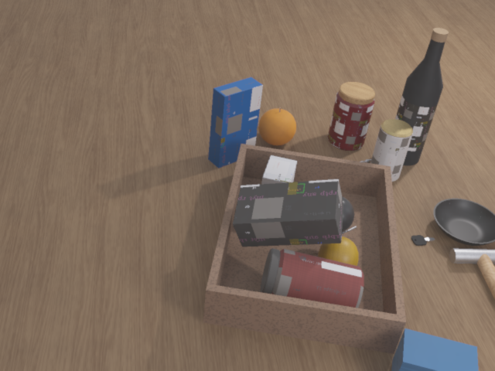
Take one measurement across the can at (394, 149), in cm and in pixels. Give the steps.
True span ~ 6.2 cm
Edge pixels: (376, 144), (405, 153)
Span in the image = sqrt((405 - 376)**2 + (153 - 144)**2) = 30 px
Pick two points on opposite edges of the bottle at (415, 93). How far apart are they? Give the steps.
True span ~ 7.4 cm
Edge pixels: (403, 90), (438, 101)
Span in the image = sqrt((438 - 403)**2 + (101 - 90)**2) = 37 px
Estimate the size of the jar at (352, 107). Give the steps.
True span ~ 15.1 cm
Edge pixels: (342, 149), (359, 83)
Span in the image = sqrt((359 - 342)**2 + (149 - 83)**2) = 68 px
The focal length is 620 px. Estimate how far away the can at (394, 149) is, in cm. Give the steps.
Depth = focal length * true span / span in the image = 620 * 6.2 / 30 = 128.1 cm
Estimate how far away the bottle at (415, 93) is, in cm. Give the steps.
Depth = focal length * true span / span in the image = 620 * 7.4 / 37 = 124.0 cm
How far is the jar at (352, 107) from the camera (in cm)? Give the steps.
Depth = focal length * true span / span in the image = 620 * 15.1 / 68 = 137.7 cm
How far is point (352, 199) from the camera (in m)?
1.254
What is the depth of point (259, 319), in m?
0.952
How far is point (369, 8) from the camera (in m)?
2.094
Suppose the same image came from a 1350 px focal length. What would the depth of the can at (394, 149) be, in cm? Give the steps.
Depth = focal length * true span / span in the image = 1350 * 6.2 / 30 = 279.0 cm
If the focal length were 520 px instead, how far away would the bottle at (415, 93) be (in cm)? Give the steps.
Depth = focal length * true span / span in the image = 520 * 7.4 / 37 = 104.0 cm
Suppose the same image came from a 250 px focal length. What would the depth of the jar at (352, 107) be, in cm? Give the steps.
Depth = focal length * true span / span in the image = 250 * 15.1 / 68 = 55.5 cm
